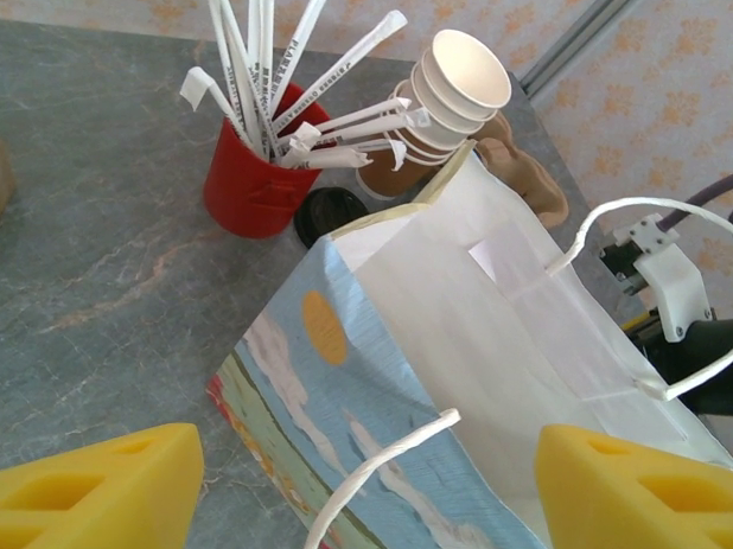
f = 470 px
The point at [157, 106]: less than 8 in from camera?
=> no
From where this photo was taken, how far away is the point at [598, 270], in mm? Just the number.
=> 690
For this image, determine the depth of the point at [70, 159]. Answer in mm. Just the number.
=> 407
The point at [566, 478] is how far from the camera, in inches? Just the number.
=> 3.2
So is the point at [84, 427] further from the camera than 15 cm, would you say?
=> yes
